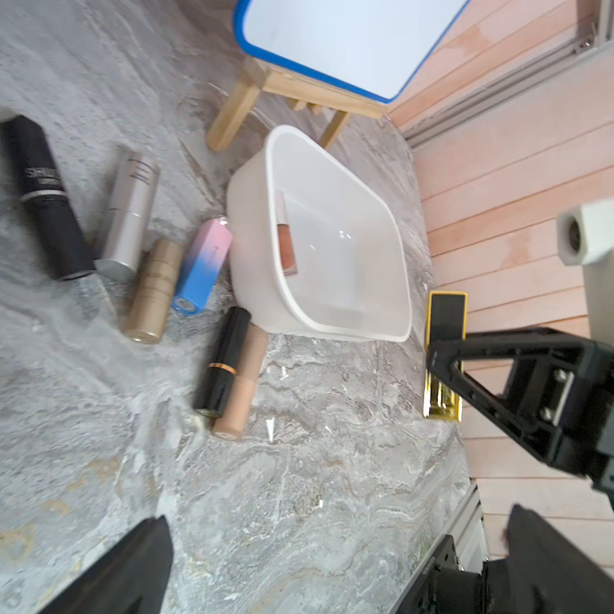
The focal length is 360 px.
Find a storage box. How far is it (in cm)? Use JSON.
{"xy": [256, 274], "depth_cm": 26.1}
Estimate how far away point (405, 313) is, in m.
0.43
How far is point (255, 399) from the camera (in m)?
0.29
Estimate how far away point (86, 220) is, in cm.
21.0
